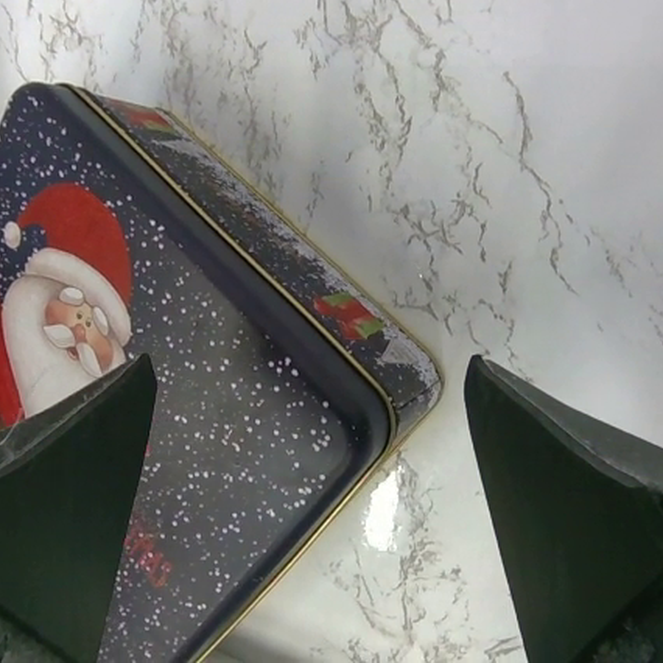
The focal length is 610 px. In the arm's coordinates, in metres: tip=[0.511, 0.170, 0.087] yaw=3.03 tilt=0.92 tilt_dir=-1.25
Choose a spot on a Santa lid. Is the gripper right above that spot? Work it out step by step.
Santa lid: at (84, 257)
Where the gripper would land: (329, 367)
Offset right in the picture ≈ -0.083 m
Offset up in the picture ≈ 0.029 m
Picture right, in the arm's axes = (cos(yaw), sin(yaw)) = (cos(3.03), sin(3.03)) = (-0.994, 0.111)
Picture up, in the arm's axes = (-sin(yaw), cos(yaw)) = (-0.111, -0.994)
Move = offset right · picture right + offset up · picture up = -0.083 · (-0.994, 0.111) + 0.029 · (-0.111, -0.994) = (0.079, -0.038) m
Goal = tip + move = (0.511, 0.170) + (0.079, -0.038) = (0.590, 0.132) m
Length of the move = √(0.079² + (-0.038)²) = 0.088 m
Lined up (within 0.02 m)? 0.088 ≥ 0.02, so no
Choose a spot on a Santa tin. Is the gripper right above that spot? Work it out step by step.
Santa tin: at (115, 243)
Where the gripper would land: (329, 367)
Offset right in the picture ≈ -0.069 m
Offset up in the picture ≈ 0.034 m
Picture right, in the arm's axes = (cos(yaw), sin(yaw)) = (cos(3.03), sin(3.03)) = (-0.994, 0.111)
Picture up, in the arm's axes = (-sin(yaw), cos(yaw)) = (-0.111, -0.994)
Move = offset right · picture right + offset up · picture up = -0.069 · (-0.994, 0.111) + 0.034 · (-0.111, -0.994) = (0.065, -0.041) m
Goal = tip + move = (0.511, 0.170) + (0.065, -0.041) = (0.576, 0.129) m
Length of the move = √(0.065² + (-0.041)²) = 0.077 m
Lined up (within 0.02 m)? 0.077 ≥ 0.02, so no
